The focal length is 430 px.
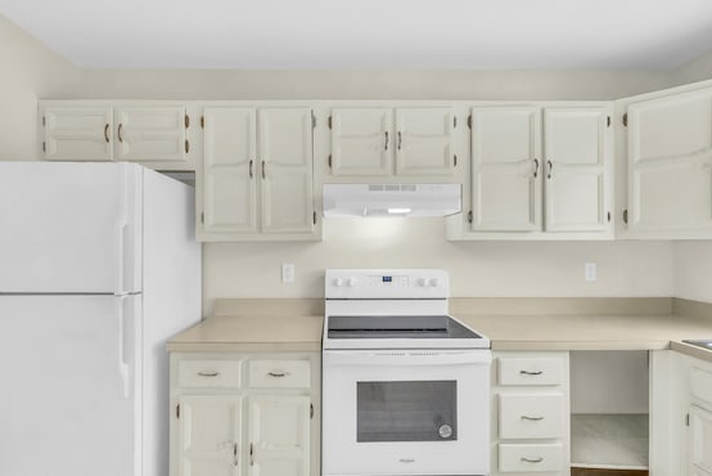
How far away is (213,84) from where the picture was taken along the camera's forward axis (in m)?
2.69

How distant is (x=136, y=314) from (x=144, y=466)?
0.67 m

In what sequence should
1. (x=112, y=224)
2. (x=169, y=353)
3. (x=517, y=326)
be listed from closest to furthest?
(x=112, y=224), (x=169, y=353), (x=517, y=326)

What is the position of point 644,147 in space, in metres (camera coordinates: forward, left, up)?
(2.38, -1.54, 0.48)

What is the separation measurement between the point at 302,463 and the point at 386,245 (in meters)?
1.34

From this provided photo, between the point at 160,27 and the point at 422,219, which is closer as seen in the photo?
the point at 160,27

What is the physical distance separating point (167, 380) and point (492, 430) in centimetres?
158

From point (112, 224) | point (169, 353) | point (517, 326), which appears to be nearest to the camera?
point (112, 224)

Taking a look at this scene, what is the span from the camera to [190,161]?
239cm

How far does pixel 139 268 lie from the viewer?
1.78m

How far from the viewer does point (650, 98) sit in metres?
2.35

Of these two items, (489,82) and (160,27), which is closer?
(160,27)

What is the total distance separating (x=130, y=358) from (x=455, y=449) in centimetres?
150

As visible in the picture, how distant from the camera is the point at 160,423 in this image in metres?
1.98

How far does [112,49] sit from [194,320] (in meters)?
1.63

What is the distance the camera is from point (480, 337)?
2069 mm

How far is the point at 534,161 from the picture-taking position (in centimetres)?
246

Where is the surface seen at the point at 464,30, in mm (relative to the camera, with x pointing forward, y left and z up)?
(2282, -561, 1077)

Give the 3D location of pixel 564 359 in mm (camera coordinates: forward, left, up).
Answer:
(2078, -985, -575)

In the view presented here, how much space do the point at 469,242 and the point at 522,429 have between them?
45.1 inches

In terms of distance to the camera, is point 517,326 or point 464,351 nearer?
point 464,351

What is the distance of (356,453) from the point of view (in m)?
2.00

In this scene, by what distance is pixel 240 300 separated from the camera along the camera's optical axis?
2.69 meters
